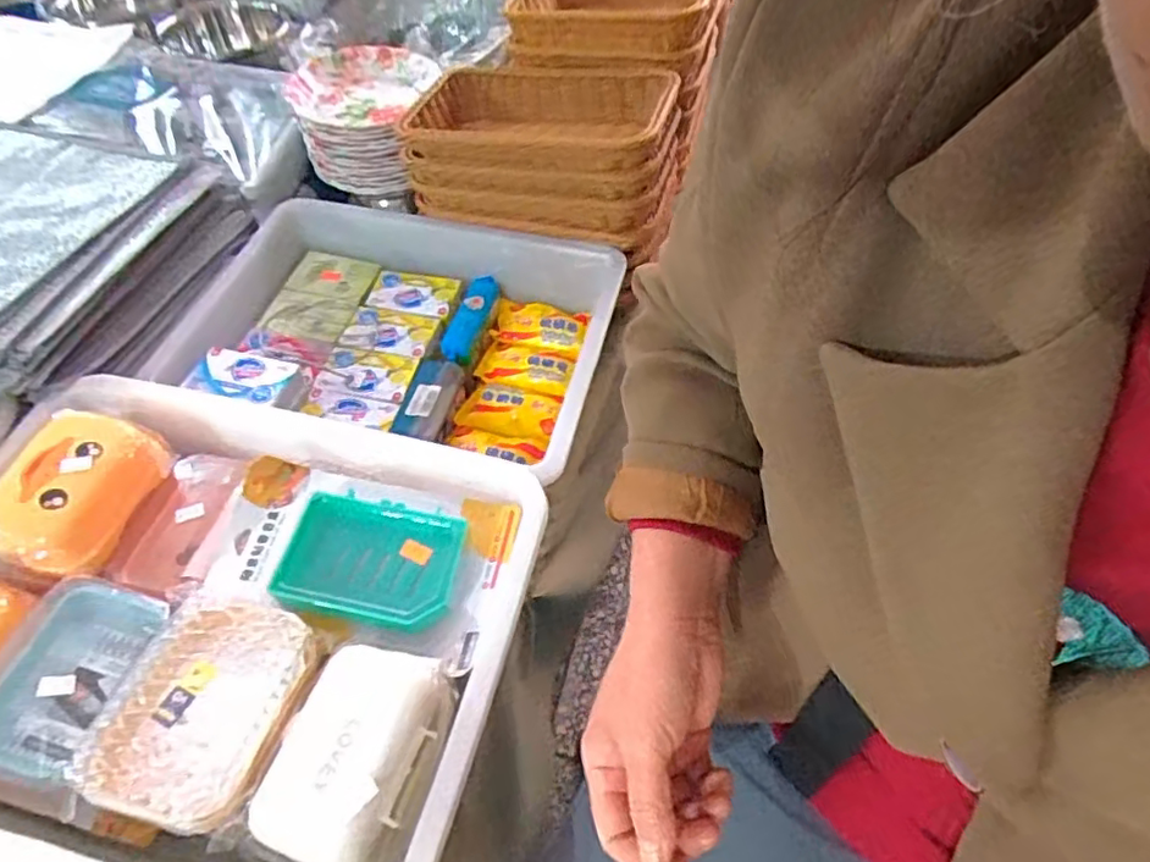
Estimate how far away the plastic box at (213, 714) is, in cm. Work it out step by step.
Edge pixels: (261, 599), (137, 820)
Real size: about 16.0 cm
Size in pixels = sqrt((261 - 137)^2 + (820 - 599)^2) = 253 px
Focal length: about 710 px
Distance from the camera = focal length * real size / size in pixels = 710 * 16.0 / 253 = 44.9 cm
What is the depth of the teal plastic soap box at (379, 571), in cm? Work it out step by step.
Edge pixels: (287, 543), (457, 579)
Real size: about 12.9 cm
Size in pixels = sqrt((457 - 287)^2 + (579 - 543)^2) = 174 px
Distance from the camera = focal length * real size / size in pixels = 710 * 12.9 / 174 = 52.6 cm
